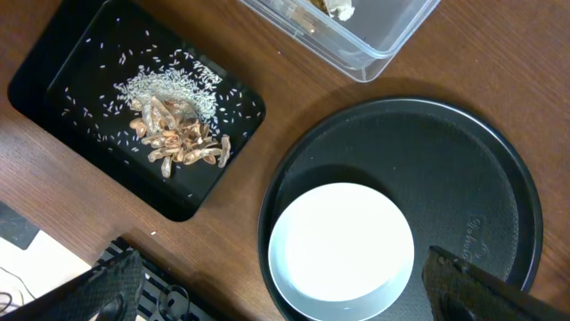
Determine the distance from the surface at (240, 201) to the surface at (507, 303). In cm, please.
34.9 centimeters
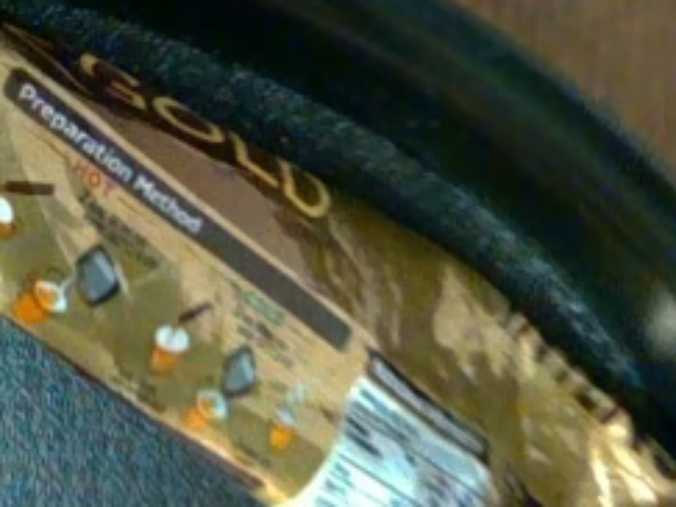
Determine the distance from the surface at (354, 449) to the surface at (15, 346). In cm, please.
4.9 centimeters
